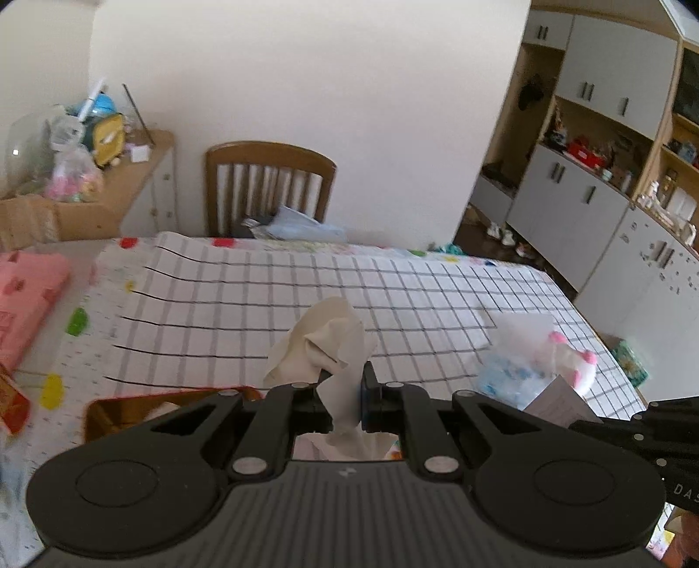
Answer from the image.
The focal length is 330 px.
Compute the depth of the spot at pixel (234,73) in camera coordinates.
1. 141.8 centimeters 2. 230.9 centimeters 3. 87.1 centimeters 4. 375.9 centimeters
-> 3. 87.1 centimeters
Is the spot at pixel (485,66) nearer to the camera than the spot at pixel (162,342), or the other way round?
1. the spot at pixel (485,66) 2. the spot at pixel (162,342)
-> 2. the spot at pixel (162,342)
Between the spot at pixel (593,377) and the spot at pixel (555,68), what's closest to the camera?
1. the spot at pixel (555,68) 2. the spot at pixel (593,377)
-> 2. the spot at pixel (593,377)
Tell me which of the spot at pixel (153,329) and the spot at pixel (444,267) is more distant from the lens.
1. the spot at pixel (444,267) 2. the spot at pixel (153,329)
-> 1. the spot at pixel (444,267)
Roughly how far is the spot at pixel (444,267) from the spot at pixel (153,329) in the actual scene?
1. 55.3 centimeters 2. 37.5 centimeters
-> 1. 55.3 centimeters
